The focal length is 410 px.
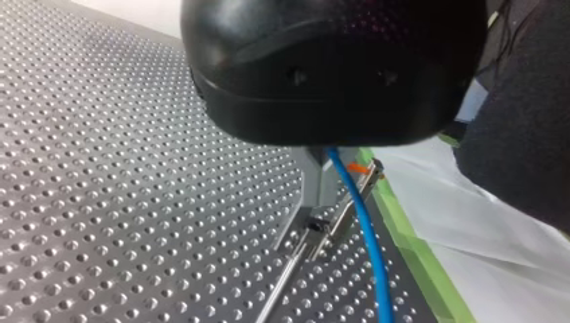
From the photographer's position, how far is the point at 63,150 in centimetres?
37.3

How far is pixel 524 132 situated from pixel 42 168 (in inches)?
30.22

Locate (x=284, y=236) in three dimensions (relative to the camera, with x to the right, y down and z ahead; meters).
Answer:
(-0.003, 0.031, 0.205)

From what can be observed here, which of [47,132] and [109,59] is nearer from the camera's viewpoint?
[47,132]

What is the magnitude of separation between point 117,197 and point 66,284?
10.0 centimetres

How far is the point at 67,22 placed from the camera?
62.0 cm

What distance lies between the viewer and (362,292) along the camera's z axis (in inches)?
14.61

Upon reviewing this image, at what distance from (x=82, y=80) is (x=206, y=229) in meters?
0.274

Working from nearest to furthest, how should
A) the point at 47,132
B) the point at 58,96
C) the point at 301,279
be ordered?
the point at 301,279
the point at 47,132
the point at 58,96

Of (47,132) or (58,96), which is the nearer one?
(47,132)

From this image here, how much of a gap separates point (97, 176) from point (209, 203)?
0.100 meters

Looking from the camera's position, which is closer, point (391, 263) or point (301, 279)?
point (301, 279)

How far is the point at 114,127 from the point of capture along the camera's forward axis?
0.439 m

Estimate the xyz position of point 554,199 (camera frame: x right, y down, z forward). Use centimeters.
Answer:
(47.4, 4.6, 73.3)

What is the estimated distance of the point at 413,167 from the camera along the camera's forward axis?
2.301 ft

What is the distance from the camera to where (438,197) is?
64.4 cm

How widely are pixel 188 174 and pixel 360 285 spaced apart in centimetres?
20.2

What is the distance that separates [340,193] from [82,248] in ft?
0.999

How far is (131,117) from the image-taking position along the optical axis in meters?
0.468

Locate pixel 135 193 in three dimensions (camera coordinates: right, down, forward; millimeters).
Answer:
(-136, 17, 361)

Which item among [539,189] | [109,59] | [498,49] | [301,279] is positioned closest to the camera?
[301,279]

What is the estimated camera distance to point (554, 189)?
731 millimetres

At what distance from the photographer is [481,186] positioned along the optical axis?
82.0 centimetres
